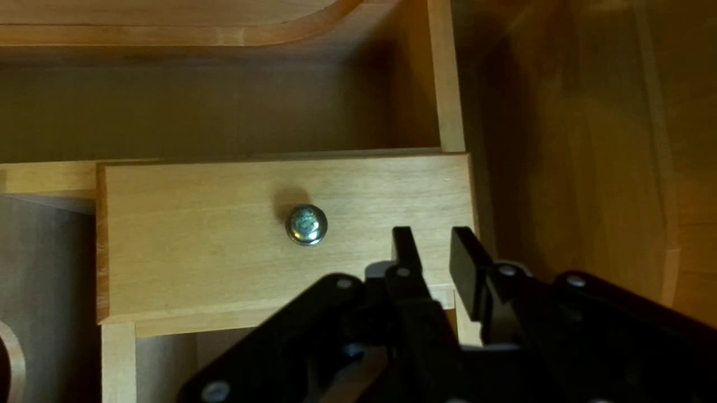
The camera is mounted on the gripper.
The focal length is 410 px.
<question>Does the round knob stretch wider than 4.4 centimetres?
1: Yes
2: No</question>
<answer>2</answer>
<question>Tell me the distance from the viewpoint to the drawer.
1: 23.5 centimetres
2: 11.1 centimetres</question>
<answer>1</answer>
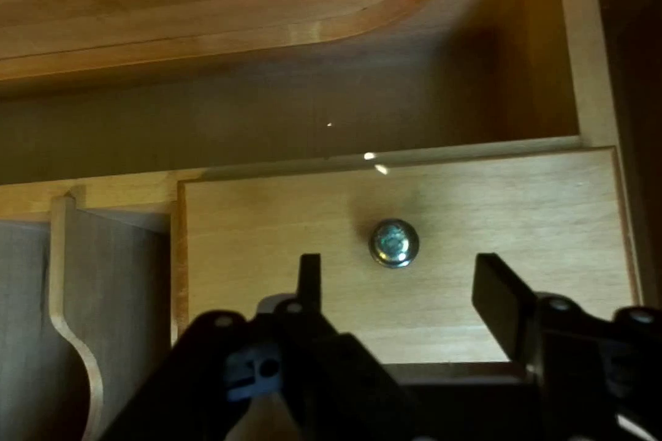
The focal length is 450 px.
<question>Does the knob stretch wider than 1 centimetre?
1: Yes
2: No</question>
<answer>1</answer>
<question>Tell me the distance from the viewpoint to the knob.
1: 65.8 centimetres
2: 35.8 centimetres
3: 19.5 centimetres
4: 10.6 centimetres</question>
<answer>3</answer>
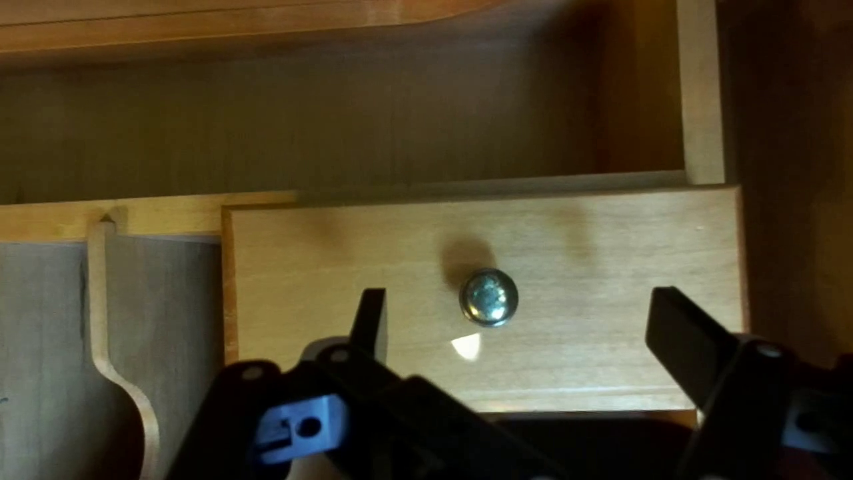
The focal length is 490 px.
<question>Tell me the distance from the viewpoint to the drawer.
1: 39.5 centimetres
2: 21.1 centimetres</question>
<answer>2</answer>
